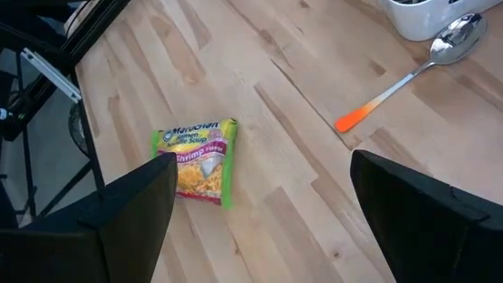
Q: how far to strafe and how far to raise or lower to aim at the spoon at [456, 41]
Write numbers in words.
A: Right nineteen centimetres / up three centimetres
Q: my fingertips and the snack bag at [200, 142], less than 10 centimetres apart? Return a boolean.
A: False
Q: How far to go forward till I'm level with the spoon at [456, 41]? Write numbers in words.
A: Nineteen centimetres
